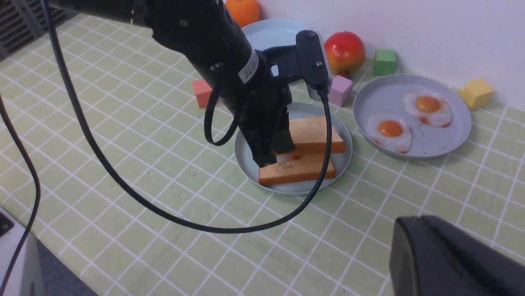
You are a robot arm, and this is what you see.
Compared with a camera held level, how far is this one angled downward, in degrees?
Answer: 51
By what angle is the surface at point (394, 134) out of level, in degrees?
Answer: 8
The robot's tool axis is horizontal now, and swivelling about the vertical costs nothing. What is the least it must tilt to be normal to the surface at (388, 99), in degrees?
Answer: 89
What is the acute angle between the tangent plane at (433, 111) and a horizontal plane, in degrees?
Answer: 11
